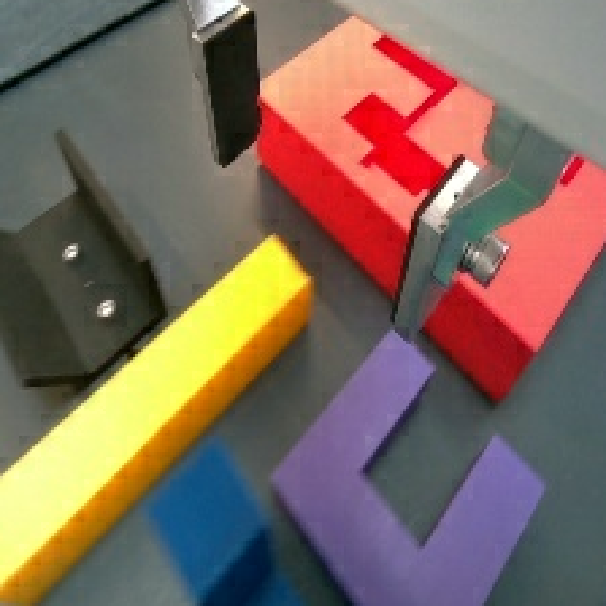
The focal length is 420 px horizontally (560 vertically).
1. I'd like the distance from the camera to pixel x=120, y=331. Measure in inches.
The depth is 10.8 inches.
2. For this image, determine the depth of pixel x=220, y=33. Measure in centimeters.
I'd say 15.0 centimeters.
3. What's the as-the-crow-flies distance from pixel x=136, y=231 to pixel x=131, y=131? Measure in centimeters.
They're about 9.1 centimeters apart.
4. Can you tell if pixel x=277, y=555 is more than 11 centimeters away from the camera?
Yes
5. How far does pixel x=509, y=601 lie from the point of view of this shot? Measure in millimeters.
It's 219 millimeters away.
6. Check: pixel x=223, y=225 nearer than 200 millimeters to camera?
No
